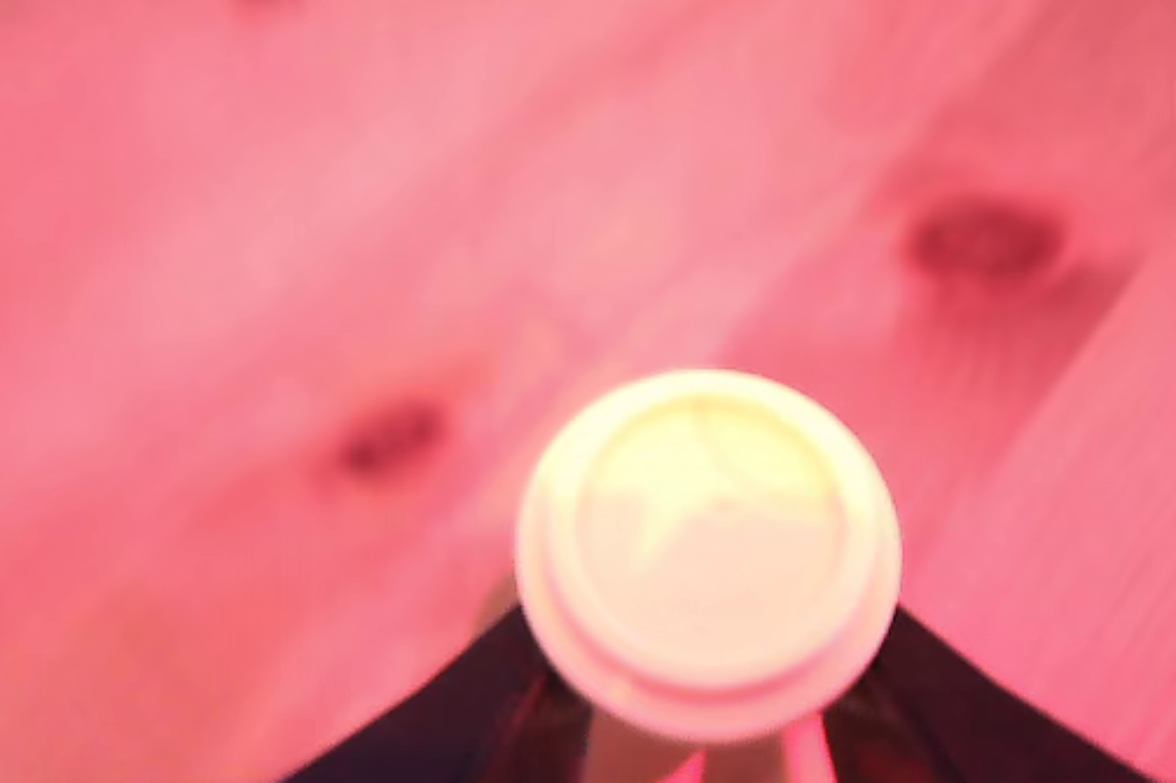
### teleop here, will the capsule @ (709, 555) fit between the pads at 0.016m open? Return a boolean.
false

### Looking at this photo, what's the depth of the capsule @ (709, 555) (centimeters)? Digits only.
9.4

